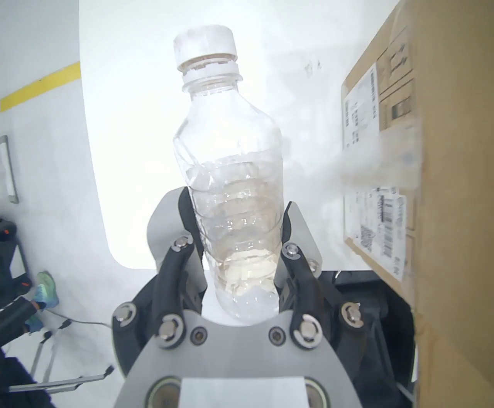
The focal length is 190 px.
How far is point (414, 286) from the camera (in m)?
0.137
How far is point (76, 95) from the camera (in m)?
0.995
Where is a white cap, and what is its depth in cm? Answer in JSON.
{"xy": [206, 40], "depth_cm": 8.4}
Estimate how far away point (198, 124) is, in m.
0.093
